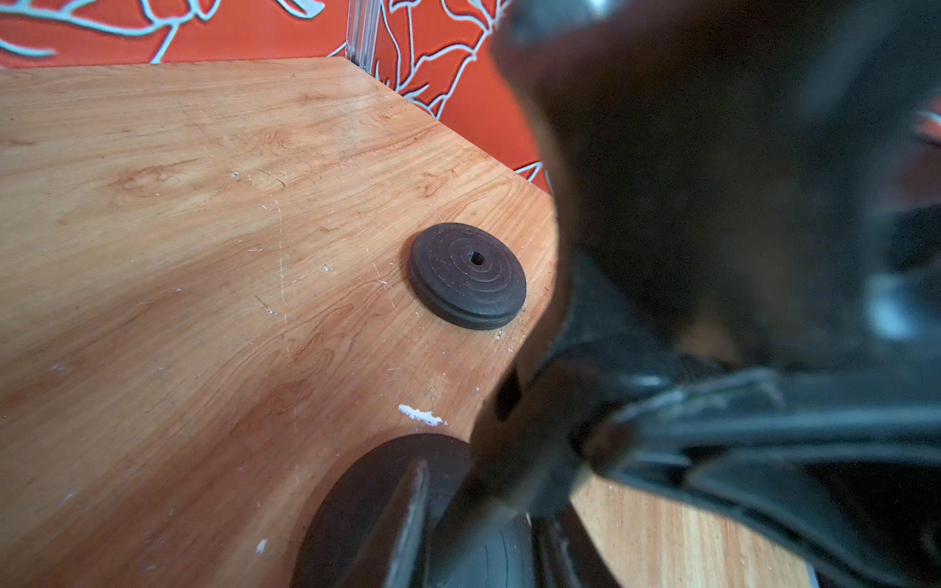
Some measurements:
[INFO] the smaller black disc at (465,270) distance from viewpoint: 11 inches
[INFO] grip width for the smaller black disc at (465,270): 4 inches
